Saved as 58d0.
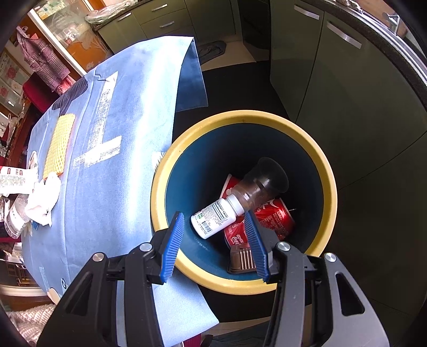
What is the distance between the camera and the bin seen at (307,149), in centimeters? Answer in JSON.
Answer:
{"estimate_cm": 18.7}
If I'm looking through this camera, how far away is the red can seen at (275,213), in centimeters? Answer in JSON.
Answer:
{"estimate_cm": 23.0}
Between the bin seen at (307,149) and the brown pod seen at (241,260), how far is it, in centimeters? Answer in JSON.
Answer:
{"estimate_cm": 16.3}
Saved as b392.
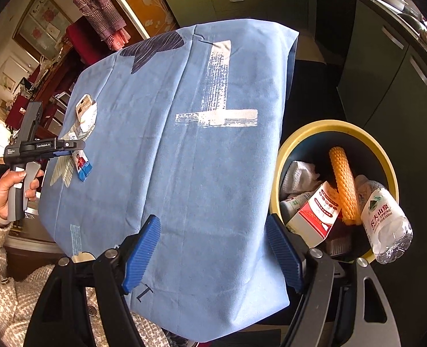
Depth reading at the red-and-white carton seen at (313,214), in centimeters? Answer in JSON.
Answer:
{"estimate_cm": 20.0}
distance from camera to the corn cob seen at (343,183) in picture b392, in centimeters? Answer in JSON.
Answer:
{"estimate_cm": 22.0}
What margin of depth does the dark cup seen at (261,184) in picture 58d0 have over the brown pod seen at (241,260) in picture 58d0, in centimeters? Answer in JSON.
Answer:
{"estimate_cm": 8.3}
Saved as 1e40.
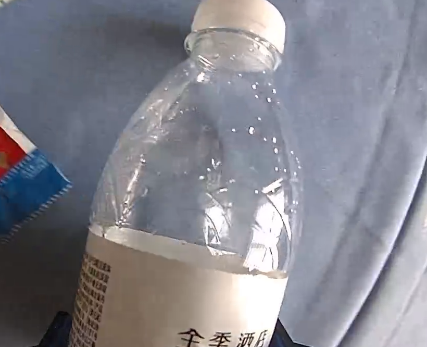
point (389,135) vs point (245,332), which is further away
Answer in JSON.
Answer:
{"estimate": "point (389,135)"}
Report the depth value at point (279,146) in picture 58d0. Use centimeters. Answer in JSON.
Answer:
{"estimate_cm": 22.6}
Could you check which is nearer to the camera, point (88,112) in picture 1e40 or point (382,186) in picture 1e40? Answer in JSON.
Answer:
{"estimate": "point (88,112) in picture 1e40"}
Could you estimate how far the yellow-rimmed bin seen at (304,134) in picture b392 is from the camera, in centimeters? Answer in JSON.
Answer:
{"estimate_cm": 23.5}
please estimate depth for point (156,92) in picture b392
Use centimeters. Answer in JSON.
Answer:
{"estimate_cm": 28.4}
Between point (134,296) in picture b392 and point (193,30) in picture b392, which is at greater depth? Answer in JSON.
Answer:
{"estimate": "point (193,30) in picture b392"}
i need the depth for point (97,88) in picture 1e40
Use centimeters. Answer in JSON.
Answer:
{"estimate_cm": 11.4}
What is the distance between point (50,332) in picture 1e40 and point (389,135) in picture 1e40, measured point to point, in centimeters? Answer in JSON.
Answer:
{"estimate_cm": 17.3}
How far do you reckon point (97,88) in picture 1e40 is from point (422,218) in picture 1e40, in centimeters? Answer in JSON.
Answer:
{"estimate_cm": 17.8}
